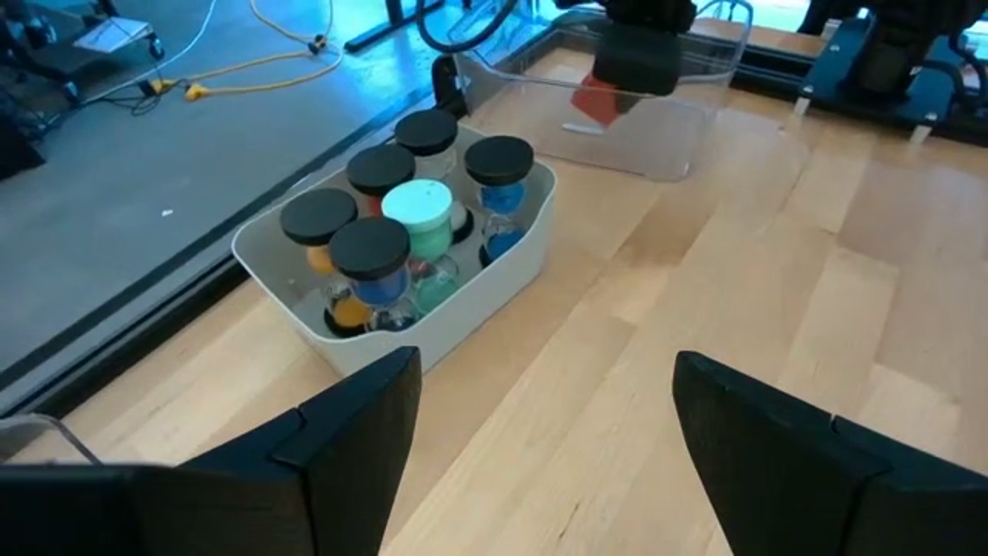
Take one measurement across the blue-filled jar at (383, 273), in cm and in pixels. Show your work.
True size ≈ 3.6 cm
Endpoints: (345, 277), (408, 271)
Apparent size = √((408 - 345)² + (277 - 271)²) = 63 px
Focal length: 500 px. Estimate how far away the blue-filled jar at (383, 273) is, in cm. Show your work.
Distance from the camera = focal length · true size / apparent size = 500 · 3.6 / 63 = 28.6 cm
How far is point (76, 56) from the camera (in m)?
2.55
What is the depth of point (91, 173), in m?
2.08
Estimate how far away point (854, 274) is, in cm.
37.6
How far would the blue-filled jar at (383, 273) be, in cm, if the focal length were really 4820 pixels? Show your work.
Distance from the camera = focal length · true size / apparent size = 4820 · 3.6 / 63 = 275.4 cm
